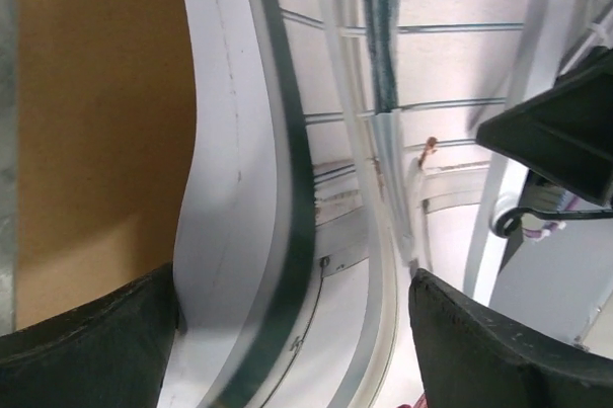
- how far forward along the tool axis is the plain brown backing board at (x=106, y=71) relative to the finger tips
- approx. 5.1 cm
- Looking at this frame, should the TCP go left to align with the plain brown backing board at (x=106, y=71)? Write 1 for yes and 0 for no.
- 1
